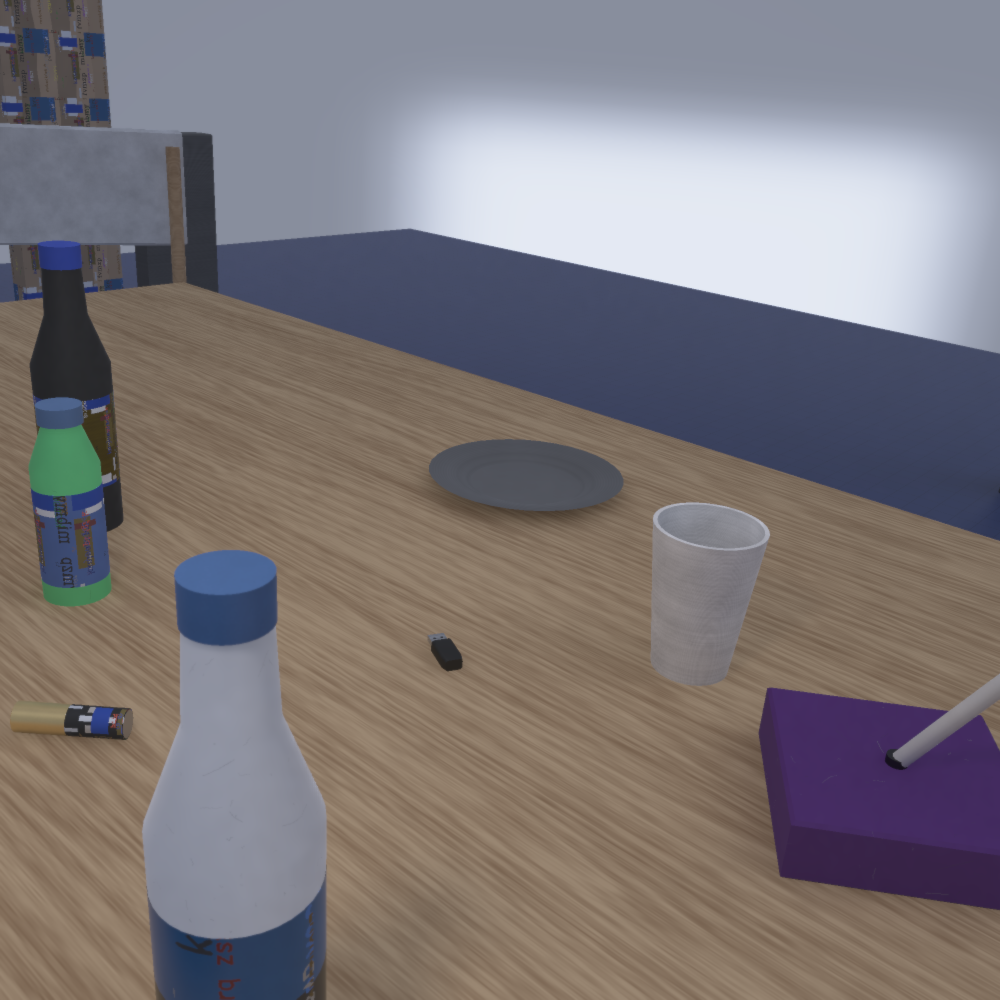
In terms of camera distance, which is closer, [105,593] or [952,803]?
[952,803]

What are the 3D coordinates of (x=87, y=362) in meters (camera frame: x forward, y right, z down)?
(0.803, -0.320, -0.107)

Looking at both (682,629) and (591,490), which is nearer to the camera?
(682,629)

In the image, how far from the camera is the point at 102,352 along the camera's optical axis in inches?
32.20

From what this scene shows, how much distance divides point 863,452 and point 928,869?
110.60 inches

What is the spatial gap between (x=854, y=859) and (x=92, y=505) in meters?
0.538

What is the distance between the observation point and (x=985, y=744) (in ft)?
1.949

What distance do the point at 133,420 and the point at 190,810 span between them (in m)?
0.868

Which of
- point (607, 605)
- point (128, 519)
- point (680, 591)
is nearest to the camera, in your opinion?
point (680, 591)

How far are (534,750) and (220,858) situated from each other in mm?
322

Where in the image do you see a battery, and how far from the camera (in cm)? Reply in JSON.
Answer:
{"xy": [71, 720], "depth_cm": 59.6}

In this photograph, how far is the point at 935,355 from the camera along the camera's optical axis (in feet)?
14.479

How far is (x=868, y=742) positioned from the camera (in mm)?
588

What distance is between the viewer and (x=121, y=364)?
4.280 feet

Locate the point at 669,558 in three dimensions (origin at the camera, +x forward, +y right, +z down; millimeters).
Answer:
(668, 109, 38)

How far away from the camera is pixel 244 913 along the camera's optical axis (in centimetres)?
32.8

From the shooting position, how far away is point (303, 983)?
14.00 inches

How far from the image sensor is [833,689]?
707 mm
